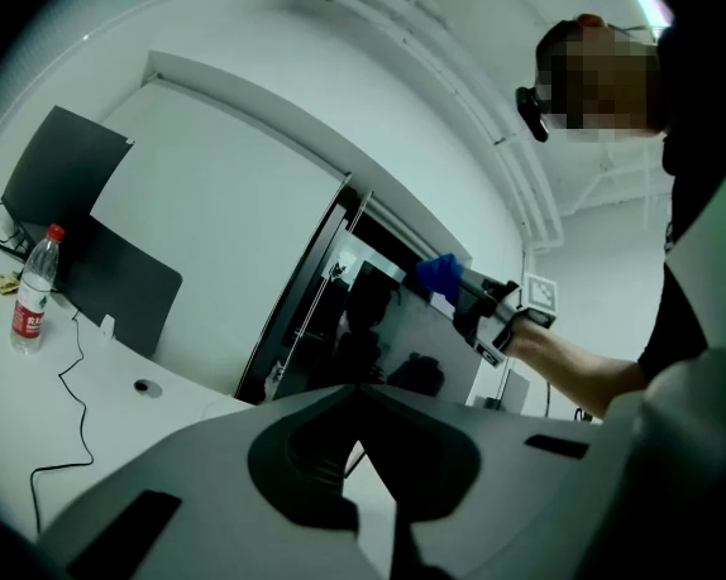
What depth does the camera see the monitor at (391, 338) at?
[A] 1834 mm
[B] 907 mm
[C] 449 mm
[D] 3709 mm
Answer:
C
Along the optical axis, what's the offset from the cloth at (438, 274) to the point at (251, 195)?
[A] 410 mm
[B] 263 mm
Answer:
B
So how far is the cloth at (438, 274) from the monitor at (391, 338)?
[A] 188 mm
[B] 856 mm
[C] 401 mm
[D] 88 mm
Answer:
A
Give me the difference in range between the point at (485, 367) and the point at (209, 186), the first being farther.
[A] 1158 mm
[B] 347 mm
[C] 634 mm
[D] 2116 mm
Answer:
C
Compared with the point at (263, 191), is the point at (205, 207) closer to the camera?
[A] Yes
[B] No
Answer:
A
